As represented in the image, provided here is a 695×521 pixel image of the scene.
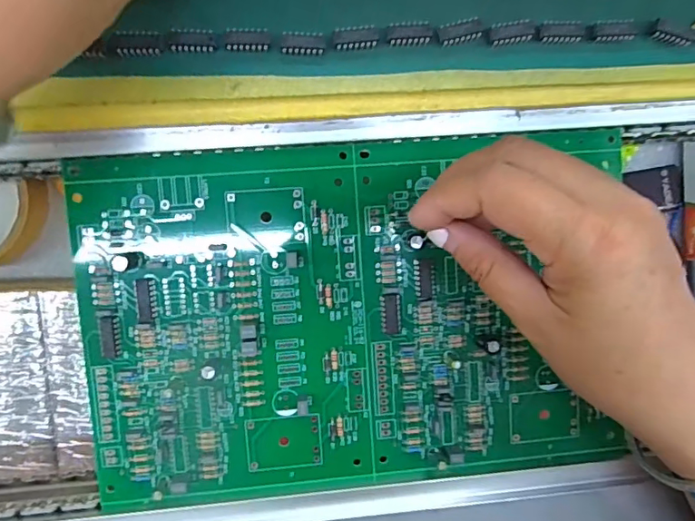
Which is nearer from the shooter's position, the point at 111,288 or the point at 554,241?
the point at 554,241

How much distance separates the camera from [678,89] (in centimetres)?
24.3

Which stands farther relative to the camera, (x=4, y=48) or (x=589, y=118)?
(x=589, y=118)

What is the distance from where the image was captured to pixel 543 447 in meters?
0.27

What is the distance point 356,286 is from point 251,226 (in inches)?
2.25

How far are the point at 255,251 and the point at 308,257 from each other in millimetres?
25

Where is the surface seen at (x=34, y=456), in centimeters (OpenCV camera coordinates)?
(-20.4, 12.8, 33.7)

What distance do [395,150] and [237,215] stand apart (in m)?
0.08

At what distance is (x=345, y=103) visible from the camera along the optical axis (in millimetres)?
227

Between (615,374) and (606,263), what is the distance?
0.134 ft

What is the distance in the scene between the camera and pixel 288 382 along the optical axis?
250mm

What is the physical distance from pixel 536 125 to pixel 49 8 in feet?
0.66

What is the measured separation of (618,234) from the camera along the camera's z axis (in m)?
0.16

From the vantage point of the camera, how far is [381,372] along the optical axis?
25.4cm

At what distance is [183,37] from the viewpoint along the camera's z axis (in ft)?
0.70

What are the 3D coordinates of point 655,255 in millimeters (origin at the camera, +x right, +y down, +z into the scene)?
(98, -2, 164)

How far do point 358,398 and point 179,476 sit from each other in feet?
0.31

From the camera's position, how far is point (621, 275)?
159 mm

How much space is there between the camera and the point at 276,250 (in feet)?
0.80

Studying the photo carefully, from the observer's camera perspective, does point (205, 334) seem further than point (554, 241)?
Yes

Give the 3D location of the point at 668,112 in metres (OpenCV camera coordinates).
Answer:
(0.156, -0.072, 0.250)
